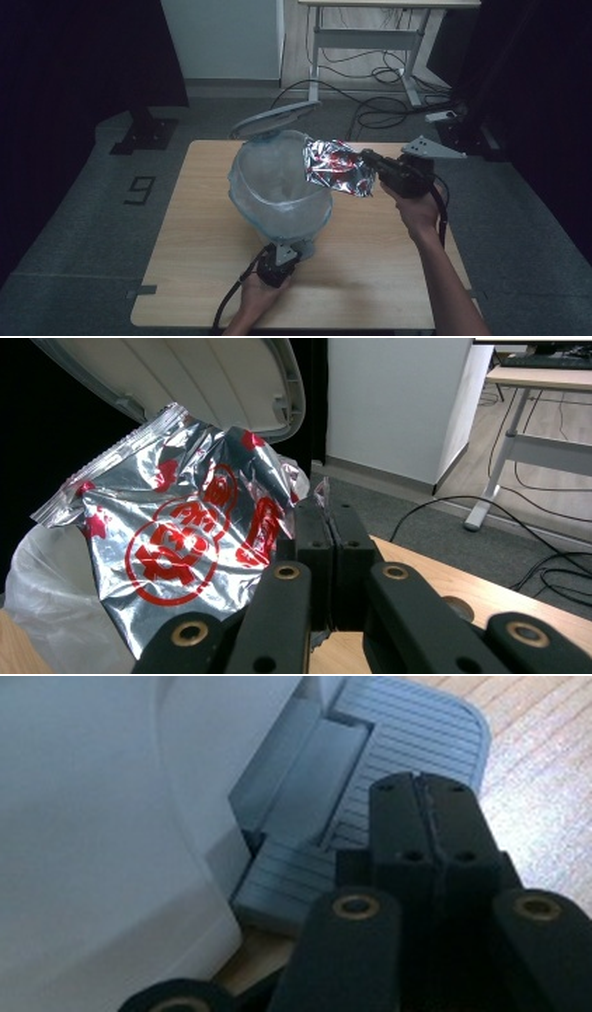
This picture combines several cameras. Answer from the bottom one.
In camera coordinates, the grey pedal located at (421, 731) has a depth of 0.126 m.
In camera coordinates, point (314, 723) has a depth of 0.129 m.
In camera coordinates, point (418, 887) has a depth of 0.080 m.
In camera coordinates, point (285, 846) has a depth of 0.116 m.
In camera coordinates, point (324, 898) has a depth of 0.078 m.
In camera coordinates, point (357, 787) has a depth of 0.121 m.
